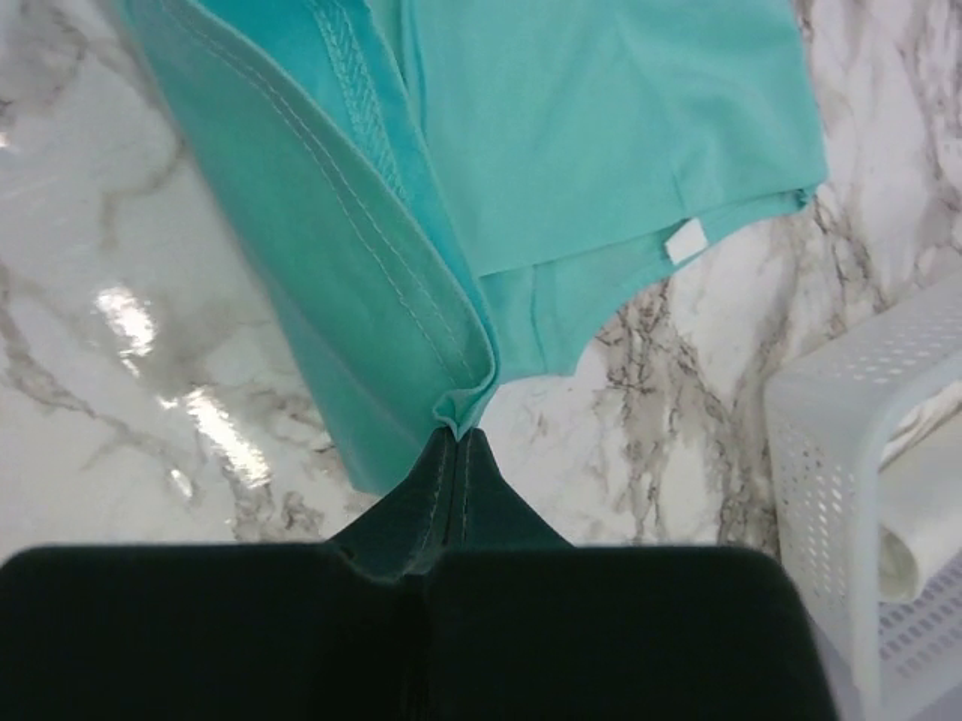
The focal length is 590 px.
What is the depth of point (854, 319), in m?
0.400
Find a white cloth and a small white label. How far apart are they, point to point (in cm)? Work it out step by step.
White cloth: pixel (920, 487), depth ≈ 40.4 cm
Small white label: pixel (689, 241), depth ≈ 32.6 cm
Difference in the image plane ≈ 24.3 cm
Depth difference = 40.4 - 32.6 = 7.8 cm
Total distance = sqrt(difference in the image plane^2 + depth difference^2) = sqrt(24.3^2 + 7.8^2) = 25.5 cm
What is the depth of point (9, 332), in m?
0.223
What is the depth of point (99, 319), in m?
0.232
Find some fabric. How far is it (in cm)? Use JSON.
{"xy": [406, 173], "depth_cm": 22.4}
